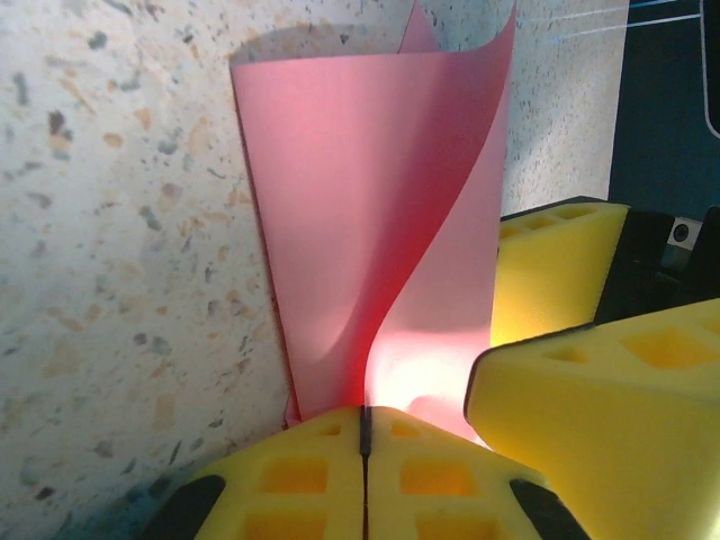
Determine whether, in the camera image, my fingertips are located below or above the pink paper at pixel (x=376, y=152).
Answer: below
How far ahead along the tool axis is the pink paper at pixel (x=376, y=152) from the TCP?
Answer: 22 millimetres
